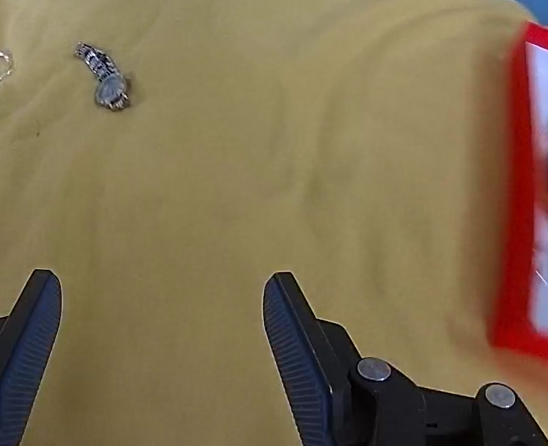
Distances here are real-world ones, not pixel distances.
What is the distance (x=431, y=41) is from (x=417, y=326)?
190mm

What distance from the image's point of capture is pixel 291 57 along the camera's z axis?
27.0 cm

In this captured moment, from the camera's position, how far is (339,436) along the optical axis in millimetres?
72

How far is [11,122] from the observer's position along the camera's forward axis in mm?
244

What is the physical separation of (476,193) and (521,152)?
0.119 ft

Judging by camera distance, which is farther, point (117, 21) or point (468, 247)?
point (117, 21)

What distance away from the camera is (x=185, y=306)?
0.202 metres

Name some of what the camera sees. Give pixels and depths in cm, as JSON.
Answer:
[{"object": "red tray", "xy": [518, 207], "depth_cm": 21.6}]

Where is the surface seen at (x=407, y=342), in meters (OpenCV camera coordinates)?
(0.063, 0.055, 0.198)

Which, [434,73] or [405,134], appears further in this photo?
[434,73]

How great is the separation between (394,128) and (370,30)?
8.3 centimetres

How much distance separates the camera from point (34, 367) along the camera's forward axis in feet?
0.269

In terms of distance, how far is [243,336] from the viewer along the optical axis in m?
0.198

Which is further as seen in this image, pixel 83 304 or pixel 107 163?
pixel 107 163

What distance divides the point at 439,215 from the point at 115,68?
21.5cm

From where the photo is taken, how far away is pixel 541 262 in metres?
0.217

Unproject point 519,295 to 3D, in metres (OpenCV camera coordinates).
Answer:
(0.116, 0.036, 0.186)

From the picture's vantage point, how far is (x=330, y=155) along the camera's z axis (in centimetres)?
24.1
